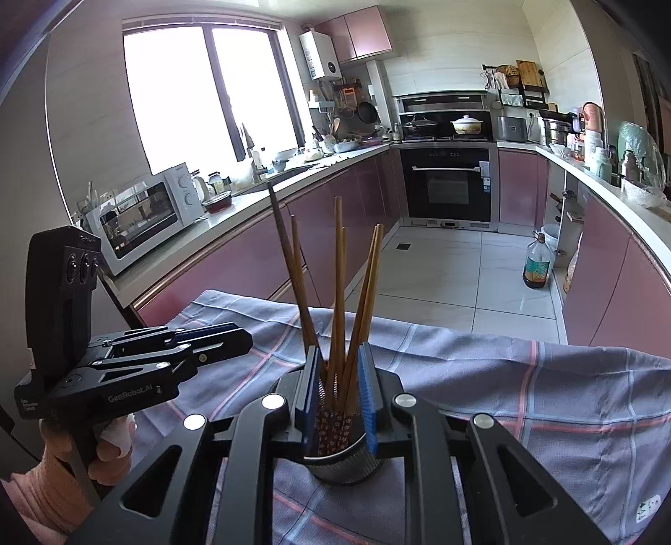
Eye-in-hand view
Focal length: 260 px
depth from camera for the holder near 344,457
(in m) ~0.14 m
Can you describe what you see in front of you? Gripper jaws reach toward a metal holder of chopsticks on a cloth-covered table, with another gripper held by a hand on the left and a kitchen with counters, a stove and a window behind.
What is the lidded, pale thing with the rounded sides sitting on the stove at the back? It's a cooking pot with a lid.
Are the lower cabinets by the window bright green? No, they're a dusky pinkish purple.
